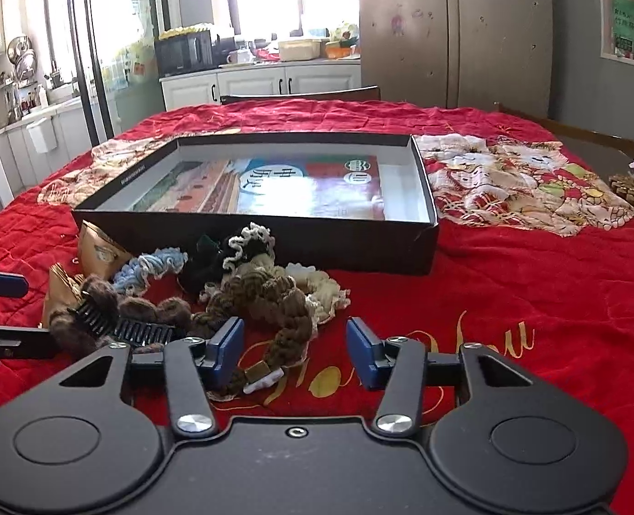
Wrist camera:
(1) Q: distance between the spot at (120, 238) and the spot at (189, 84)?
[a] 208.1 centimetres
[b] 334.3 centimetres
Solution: [a] 208.1 centimetres
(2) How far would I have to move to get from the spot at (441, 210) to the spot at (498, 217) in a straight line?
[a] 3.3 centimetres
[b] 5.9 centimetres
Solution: [b] 5.9 centimetres
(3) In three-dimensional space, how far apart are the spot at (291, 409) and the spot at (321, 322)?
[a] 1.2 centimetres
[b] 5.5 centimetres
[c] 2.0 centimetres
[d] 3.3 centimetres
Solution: [b] 5.5 centimetres
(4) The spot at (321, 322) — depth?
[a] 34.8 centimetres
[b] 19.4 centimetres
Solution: [b] 19.4 centimetres
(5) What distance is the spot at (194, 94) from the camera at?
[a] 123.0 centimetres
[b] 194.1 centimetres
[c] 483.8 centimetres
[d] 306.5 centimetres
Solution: [b] 194.1 centimetres
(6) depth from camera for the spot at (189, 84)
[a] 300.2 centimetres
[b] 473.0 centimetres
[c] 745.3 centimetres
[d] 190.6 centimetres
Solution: [d] 190.6 centimetres
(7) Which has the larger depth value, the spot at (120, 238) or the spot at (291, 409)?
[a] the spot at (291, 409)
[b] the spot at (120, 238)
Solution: [b] the spot at (120, 238)
